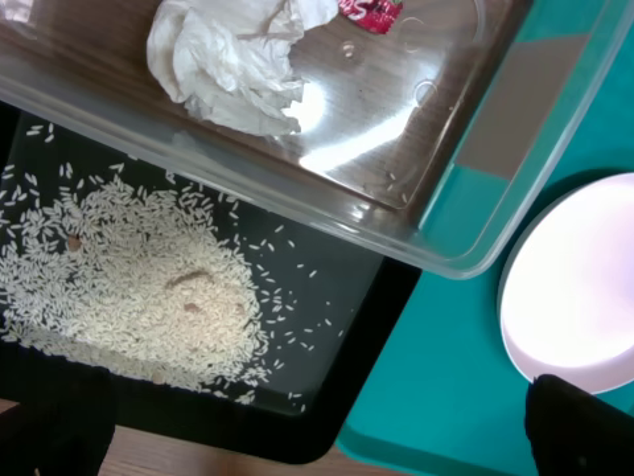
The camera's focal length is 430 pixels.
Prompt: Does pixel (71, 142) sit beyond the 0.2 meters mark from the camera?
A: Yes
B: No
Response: A: Yes

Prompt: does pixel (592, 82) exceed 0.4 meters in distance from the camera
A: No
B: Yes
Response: A: No

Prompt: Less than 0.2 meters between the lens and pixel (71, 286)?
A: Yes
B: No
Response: B: No

